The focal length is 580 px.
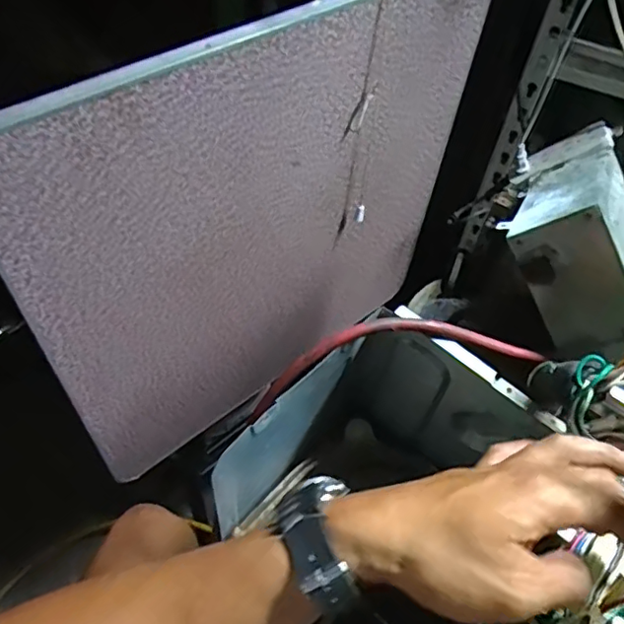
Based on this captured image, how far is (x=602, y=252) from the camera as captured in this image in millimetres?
430

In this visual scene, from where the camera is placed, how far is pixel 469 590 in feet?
0.832

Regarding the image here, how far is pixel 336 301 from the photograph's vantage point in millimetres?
935

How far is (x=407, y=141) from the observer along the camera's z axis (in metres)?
0.744

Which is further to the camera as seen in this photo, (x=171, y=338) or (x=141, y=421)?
(x=141, y=421)

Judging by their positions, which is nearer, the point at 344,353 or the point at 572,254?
the point at 572,254

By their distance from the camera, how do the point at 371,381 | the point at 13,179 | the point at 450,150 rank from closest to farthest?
the point at 13,179 < the point at 371,381 < the point at 450,150

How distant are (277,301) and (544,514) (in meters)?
0.550

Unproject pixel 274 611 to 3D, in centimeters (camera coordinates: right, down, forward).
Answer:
(-1.8, 14.5, 27.8)

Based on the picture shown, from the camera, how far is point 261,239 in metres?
0.666

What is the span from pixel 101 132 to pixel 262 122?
16.2cm

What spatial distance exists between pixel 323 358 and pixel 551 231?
20.1 centimetres

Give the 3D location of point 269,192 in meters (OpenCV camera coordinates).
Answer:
(-0.045, -0.126, 0.617)

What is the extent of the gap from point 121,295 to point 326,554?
0.368 metres

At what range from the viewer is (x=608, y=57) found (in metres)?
0.727

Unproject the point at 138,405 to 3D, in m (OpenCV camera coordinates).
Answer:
(-0.214, 0.116, 0.718)

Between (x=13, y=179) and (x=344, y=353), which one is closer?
(x=13, y=179)

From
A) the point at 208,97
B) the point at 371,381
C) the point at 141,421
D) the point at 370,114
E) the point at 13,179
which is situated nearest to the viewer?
the point at 13,179

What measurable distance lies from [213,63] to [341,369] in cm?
27.2

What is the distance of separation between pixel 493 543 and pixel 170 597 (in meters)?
0.155

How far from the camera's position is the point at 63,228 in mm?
461

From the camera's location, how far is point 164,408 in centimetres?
76.9

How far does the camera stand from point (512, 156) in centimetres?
85.6
